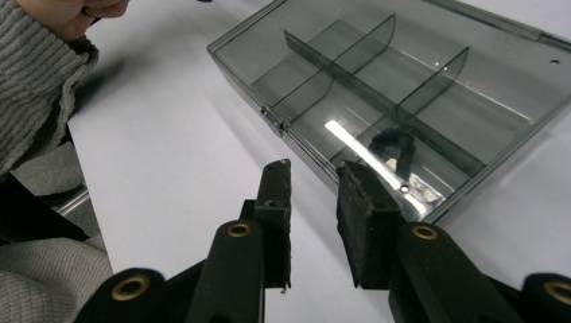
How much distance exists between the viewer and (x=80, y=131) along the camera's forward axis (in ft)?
0.972

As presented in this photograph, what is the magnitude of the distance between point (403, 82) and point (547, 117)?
95 mm

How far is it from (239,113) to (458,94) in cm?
15.9

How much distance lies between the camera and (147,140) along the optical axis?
259 millimetres

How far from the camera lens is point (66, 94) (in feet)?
0.984

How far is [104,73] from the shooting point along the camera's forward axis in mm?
339

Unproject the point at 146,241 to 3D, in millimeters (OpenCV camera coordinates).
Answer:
(-99, 57, 207)

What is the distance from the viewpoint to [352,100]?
0.211 meters

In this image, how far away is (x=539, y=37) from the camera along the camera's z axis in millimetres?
143

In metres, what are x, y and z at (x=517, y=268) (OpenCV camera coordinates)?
(0.111, 0.051, 0.138)

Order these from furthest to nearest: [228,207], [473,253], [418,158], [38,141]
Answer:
1. [38,141]
2. [228,207]
3. [418,158]
4. [473,253]

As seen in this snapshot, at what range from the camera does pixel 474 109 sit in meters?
0.181

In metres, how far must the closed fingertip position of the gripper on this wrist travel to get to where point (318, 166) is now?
0.038

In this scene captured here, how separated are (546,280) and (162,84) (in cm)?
31.1

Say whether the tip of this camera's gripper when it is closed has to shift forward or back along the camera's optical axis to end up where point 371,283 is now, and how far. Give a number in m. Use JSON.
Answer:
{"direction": "back", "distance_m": 0.039}

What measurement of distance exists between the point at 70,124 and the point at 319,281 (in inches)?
12.02

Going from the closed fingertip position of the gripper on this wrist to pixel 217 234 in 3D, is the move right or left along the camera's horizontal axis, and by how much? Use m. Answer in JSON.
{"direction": "left", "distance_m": 0.025}

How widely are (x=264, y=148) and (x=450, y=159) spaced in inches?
4.73

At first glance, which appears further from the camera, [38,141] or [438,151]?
[38,141]

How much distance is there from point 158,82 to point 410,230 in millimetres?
295

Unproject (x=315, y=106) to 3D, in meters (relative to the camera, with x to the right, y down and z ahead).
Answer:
(0.023, -0.041, 0.219)

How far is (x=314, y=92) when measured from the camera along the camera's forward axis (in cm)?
21.2

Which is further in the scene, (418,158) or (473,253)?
(418,158)

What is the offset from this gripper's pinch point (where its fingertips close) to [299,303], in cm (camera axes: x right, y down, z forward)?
(-0.1, 7.1, 4.6)

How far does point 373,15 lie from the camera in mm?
230

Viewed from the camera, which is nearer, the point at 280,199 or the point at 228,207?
the point at 280,199

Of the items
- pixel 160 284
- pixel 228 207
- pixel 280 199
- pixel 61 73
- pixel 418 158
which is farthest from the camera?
pixel 61 73
